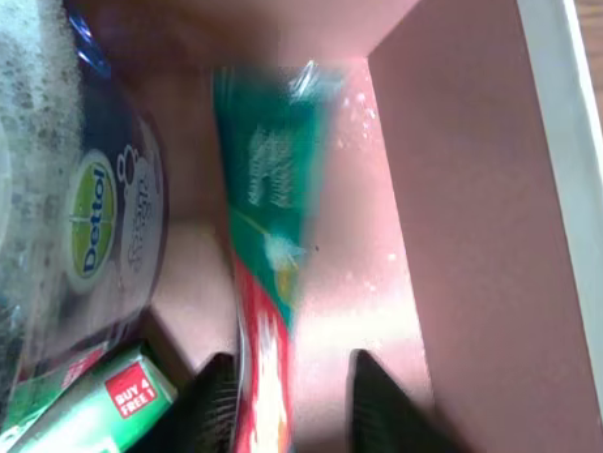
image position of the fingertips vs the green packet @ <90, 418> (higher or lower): higher
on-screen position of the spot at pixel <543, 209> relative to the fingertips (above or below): above
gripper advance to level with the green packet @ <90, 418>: 12 mm
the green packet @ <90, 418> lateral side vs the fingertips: left
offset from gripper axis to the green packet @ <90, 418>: left 54 mm; down 32 mm
